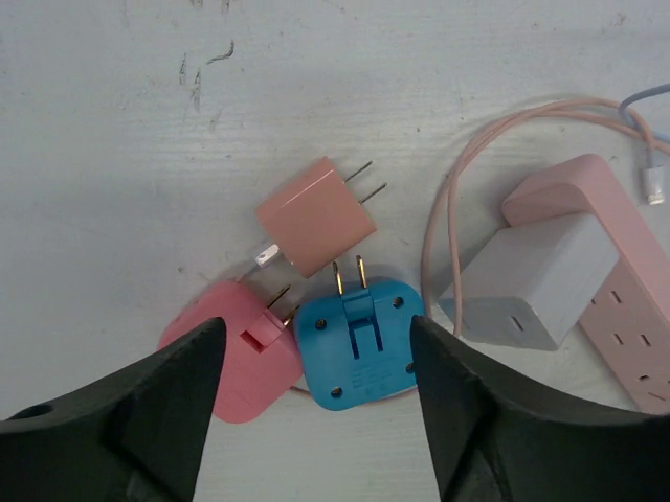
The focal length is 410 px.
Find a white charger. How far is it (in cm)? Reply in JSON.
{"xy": [536, 276], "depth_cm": 15.9}
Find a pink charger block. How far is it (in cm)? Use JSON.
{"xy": [262, 363], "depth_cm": 20.4}
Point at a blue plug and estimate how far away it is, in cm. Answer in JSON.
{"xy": [352, 334], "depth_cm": 21.1}
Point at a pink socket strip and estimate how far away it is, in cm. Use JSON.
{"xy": [624, 321], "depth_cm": 19.6}
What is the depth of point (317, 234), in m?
0.187
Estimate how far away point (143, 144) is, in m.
0.202
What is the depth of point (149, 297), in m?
0.216
